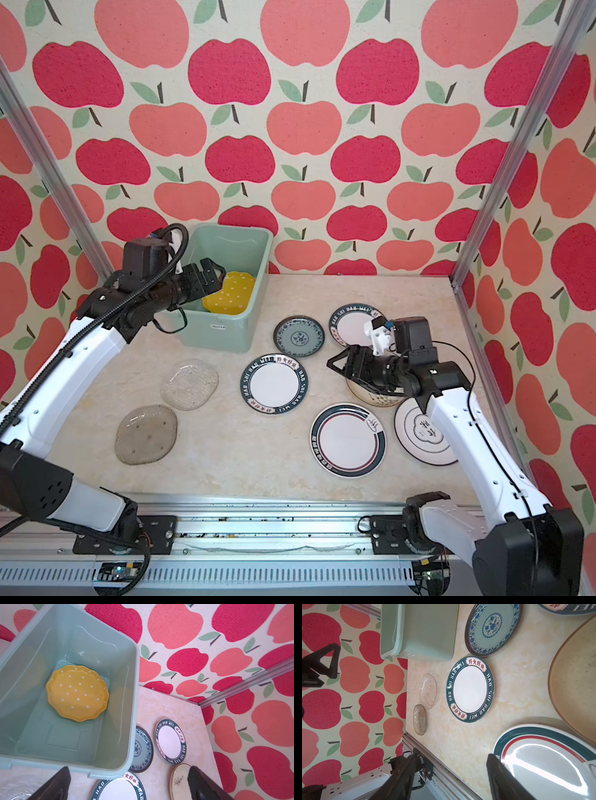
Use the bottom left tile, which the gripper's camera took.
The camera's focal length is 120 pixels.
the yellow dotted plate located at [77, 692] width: 19.4 cm
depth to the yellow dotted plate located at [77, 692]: 42.0 cm
